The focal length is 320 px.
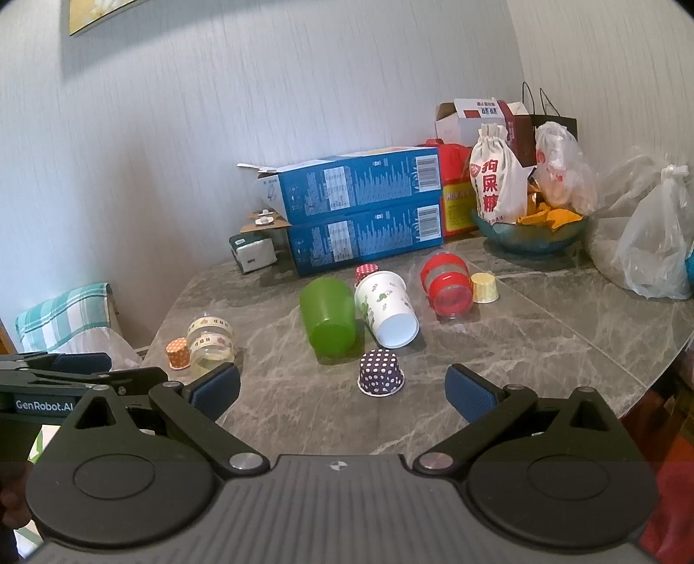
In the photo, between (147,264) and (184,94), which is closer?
(184,94)

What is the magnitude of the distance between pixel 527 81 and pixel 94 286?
1489 mm

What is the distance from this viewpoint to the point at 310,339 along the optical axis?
0.372 metres

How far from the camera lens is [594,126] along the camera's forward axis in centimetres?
61.6

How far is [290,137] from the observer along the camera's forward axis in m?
0.751

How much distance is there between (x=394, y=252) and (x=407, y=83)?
50.9 cm

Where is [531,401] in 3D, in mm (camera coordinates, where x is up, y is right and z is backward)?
(-31, 53, -75)

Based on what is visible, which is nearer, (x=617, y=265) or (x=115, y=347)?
(x=617, y=265)

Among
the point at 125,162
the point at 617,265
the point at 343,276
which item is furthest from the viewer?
the point at 125,162

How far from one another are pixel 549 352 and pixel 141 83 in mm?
1014

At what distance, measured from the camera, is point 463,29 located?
0.697 m

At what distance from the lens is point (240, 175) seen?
2.495ft

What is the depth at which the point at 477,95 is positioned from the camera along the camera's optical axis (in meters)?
0.795

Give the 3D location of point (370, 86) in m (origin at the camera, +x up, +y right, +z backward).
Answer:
(0.540, 0.073, -0.737)

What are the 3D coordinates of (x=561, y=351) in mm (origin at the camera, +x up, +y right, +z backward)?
(-70, 248, -302)

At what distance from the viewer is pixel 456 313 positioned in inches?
15.78

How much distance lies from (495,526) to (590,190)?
599mm

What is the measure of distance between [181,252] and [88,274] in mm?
329

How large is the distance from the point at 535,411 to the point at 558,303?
0.396 meters

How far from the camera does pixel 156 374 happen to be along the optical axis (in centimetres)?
17.0

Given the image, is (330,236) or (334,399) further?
(330,236)

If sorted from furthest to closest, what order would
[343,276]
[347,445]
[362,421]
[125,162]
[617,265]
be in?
1. [125,162]
2. [343,276]
3. [617,265]
4. [362,421]
5. [347,445]

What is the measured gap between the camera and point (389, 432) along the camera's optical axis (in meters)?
0.270
